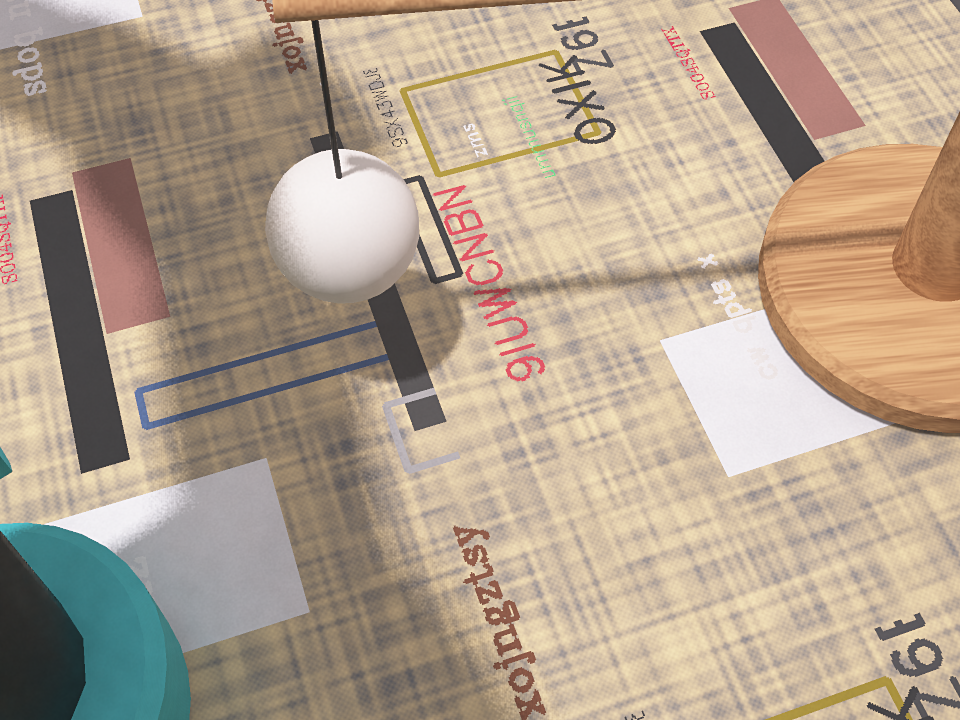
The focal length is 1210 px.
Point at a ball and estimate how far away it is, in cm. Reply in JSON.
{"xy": [342, 226], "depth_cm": 29.5}
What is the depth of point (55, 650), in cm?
25.4
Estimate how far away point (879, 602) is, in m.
0.32
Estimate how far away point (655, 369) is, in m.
0.36
